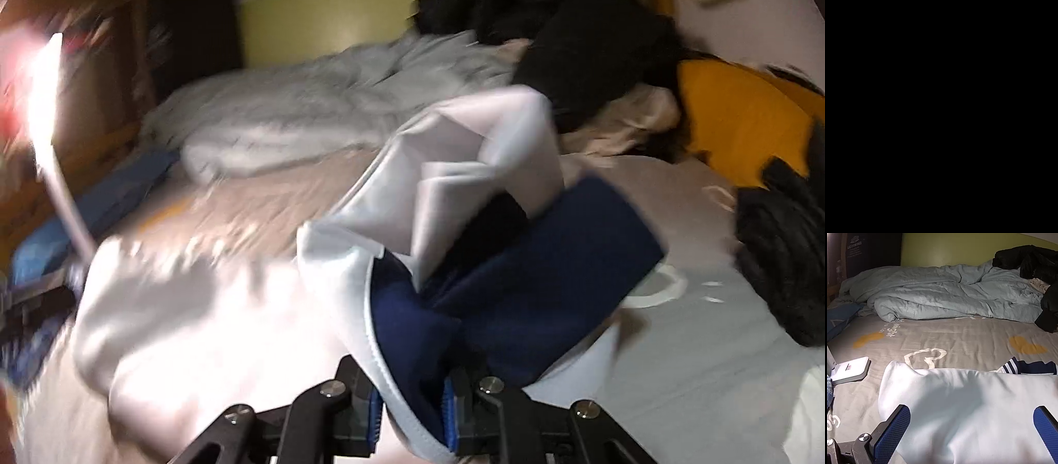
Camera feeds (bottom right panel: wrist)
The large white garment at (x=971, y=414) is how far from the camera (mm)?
Its depth is about 199 millimeters.
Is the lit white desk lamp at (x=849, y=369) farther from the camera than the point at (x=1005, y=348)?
No.
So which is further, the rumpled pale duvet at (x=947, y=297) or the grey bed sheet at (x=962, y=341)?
The rumpled pale duvet is the farther one.
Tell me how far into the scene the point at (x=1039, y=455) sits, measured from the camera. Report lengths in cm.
Roughly 12.4 centimeters from the viewpoint.
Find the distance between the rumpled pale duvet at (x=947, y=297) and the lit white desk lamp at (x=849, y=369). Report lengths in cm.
Estimated: 53.3 centimeters.
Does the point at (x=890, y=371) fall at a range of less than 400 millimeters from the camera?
Yes.
